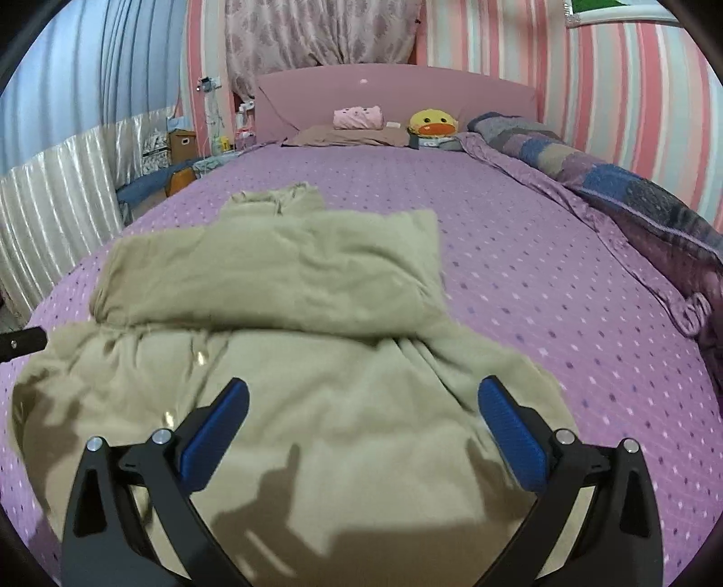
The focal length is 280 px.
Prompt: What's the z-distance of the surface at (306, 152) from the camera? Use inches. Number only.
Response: 48

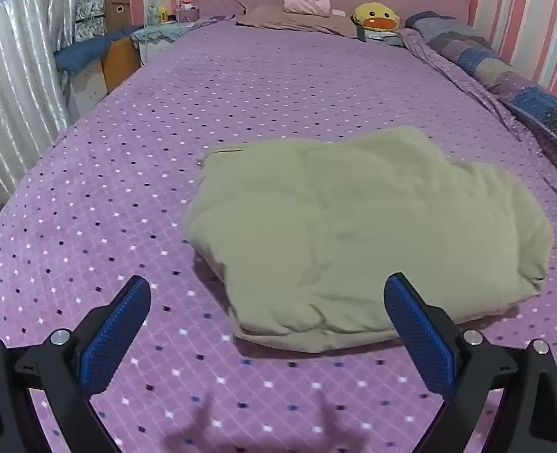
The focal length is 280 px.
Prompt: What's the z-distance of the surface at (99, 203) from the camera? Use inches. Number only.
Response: 16

